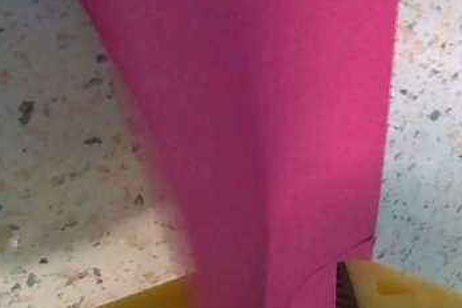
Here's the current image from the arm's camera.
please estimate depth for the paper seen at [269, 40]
4.2 inches
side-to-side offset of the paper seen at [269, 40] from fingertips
0.3 inches left
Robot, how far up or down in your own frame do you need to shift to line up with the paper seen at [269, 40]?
1.3 inches up
